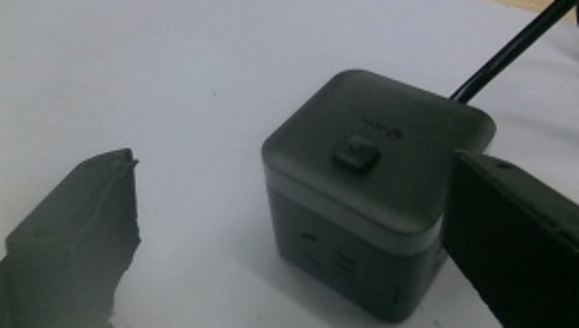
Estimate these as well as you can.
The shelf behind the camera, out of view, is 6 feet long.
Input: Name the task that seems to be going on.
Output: Grasping a cube-shaped device
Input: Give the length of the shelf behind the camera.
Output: The shelf behind the camera is 6 feet long.
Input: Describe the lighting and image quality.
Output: Dim, slightly blurry and grainy
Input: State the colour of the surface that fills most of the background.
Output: The surface is a pale greyish white.
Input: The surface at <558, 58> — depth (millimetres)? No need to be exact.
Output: approximately 263 millimetres
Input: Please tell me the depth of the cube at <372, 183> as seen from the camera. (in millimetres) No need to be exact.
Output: approximately 138 millimetres
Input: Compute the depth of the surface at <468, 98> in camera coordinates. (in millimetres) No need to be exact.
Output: approximately 204 millimetres
